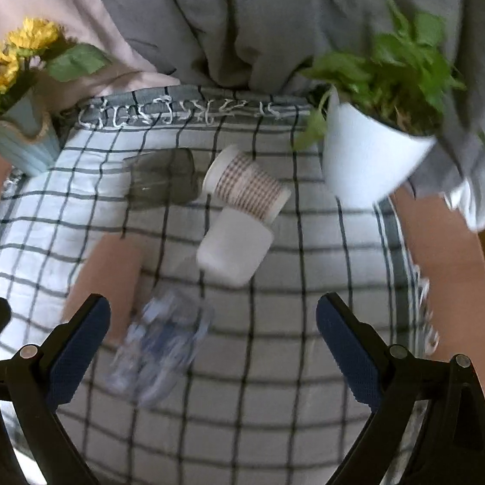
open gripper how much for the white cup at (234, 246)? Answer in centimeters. approximately 7 cm
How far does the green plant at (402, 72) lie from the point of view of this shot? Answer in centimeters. approximately 19 cm
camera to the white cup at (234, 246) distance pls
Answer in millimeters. approximately 265 mm
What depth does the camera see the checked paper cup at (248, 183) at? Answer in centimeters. approximately 30 cm
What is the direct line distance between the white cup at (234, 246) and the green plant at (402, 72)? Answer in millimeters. approximately 263 mm
